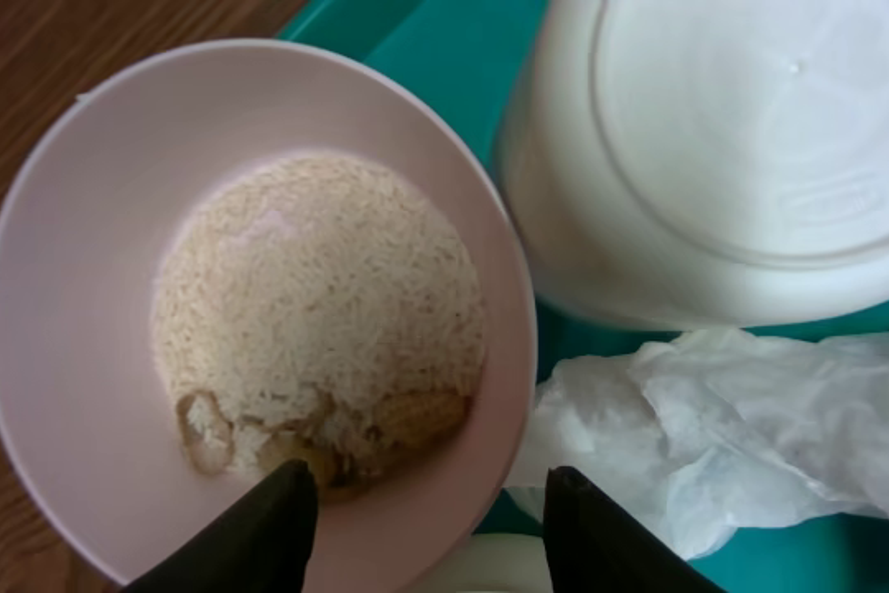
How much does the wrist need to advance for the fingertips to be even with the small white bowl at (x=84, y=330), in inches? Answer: 1.6 inches.
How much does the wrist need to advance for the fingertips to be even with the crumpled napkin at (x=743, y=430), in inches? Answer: 1.1 inches.
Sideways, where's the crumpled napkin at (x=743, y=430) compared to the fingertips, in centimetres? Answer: 7.5 centimetres right.
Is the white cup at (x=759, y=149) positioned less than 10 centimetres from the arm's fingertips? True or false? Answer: True.
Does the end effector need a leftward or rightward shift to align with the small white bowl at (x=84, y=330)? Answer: Left.
